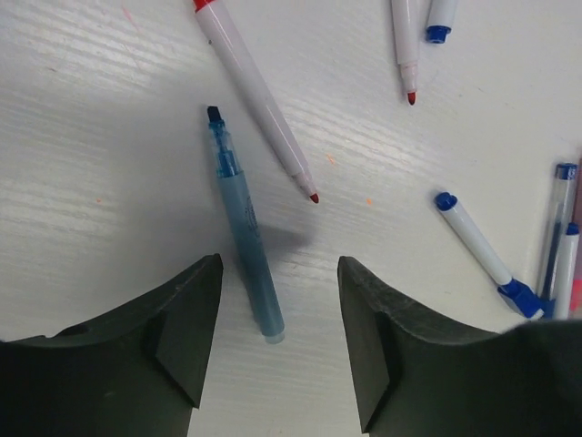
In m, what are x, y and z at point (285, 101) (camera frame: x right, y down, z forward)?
(-0.003, -0.048, 0.141)

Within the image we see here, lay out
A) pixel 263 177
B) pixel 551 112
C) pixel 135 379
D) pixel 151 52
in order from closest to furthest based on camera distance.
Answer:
pixel 135 379
pixel 151 52
pixel 263 177
pixel 551 112

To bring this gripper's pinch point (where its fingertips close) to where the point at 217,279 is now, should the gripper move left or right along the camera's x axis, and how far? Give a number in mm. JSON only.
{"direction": "left", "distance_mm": 25}

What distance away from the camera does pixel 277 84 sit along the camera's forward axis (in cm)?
13.8

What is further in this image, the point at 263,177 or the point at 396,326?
the point at 263,177

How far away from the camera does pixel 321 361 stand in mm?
187

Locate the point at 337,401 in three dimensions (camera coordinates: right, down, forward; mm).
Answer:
(25, 100, 199)

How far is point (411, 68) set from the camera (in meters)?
0.146

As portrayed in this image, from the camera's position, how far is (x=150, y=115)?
128 mm

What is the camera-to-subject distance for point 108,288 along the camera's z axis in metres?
0.142

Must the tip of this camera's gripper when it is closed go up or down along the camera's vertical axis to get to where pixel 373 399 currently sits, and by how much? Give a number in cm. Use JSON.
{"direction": "down", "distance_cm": 2.8}

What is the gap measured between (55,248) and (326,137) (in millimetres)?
114

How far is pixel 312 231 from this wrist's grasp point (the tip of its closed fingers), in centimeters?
2.3

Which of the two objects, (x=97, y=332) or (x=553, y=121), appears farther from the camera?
(x=553, y=121)

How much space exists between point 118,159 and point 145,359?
3.22 inches

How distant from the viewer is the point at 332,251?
0.553ft

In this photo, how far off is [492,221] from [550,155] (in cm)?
4.7

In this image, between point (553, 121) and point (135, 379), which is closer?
point (135, 379)

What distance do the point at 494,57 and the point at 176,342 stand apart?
0.585 ft

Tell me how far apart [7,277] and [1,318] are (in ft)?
0.057

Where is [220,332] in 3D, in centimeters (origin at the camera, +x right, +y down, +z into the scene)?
(-3.4, 5.0, 16.4)

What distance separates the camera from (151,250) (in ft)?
0.469

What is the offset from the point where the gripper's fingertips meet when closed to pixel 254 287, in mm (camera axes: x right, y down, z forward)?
(-12, 12, 8)

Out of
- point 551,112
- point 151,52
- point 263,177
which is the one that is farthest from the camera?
point 551,112

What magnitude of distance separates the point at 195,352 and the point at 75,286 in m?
0.062

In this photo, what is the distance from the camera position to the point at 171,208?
14.0 centimetres

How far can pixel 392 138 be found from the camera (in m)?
0.160
